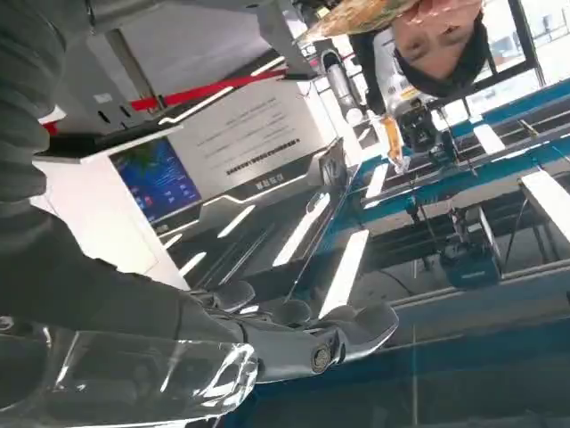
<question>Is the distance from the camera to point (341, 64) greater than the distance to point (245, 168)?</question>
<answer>No</answer>
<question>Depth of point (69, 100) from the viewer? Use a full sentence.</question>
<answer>Point (69, 100) is at a depth of 1.28 m.</answer>
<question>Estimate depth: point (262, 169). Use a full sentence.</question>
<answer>The distance from the camera to point (262, 169) is 8.31 m.</answer>
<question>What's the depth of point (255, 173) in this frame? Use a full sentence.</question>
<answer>Point (255, 173) is at a depth of 8.34 m.</answer>
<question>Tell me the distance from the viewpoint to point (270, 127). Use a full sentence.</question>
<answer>In this image, the depth of point (270, 127) is roughly 7.96 m.</answer>
